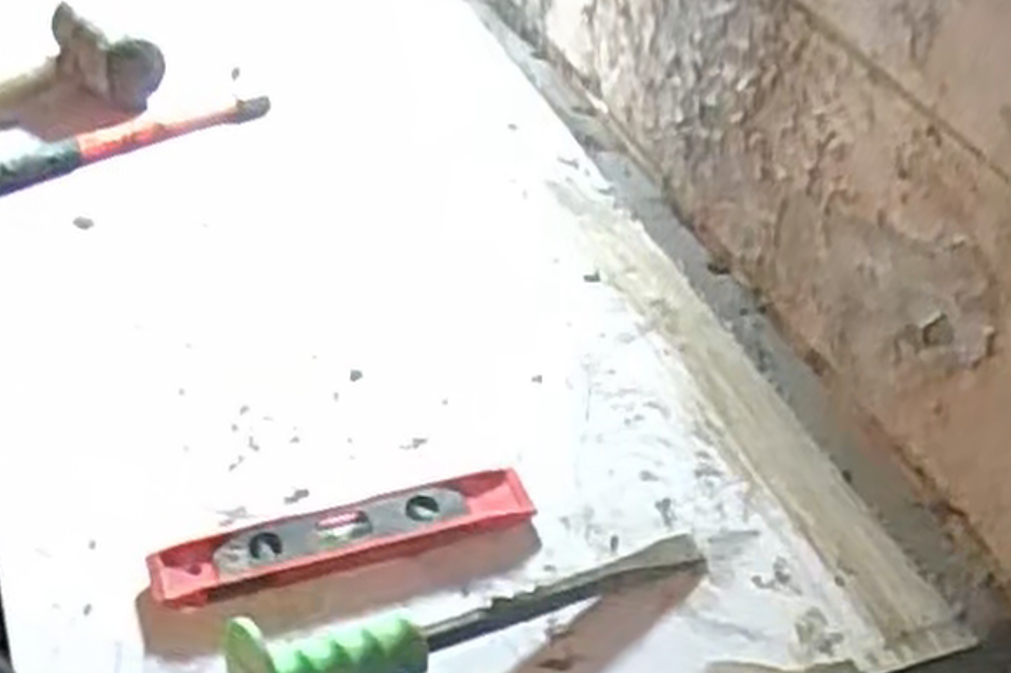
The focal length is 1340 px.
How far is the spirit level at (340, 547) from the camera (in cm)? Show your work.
Endpoints: (148, 584), (526, 490)
Real size ≈ 22.5 cm
Size in pixels = √((526 − 148)² + (584 − 490)²) = 390 px
Distance from the camera = focal length × real size ÷ size in pixels = 1340 × 22.5 ÷ 390 = 77.3 cm
